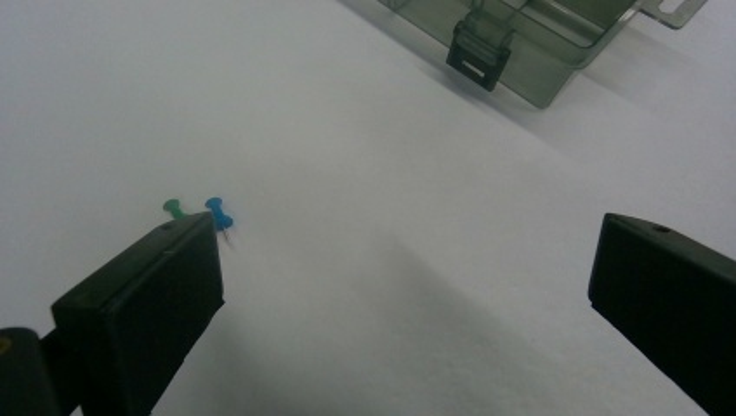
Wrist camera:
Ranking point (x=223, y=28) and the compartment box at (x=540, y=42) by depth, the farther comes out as point (x=223, y=28).
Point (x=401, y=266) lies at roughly 16 centimeters from the camera.
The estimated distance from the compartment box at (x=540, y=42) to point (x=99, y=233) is 20 centimeters.
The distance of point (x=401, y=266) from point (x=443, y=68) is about 10 centimeters.
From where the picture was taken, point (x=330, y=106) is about 18 centimeters away.
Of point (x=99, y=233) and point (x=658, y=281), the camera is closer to point (x=658, y=281).
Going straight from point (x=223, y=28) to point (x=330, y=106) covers 8 centimeters.
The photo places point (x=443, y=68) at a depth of 19 centimeters.
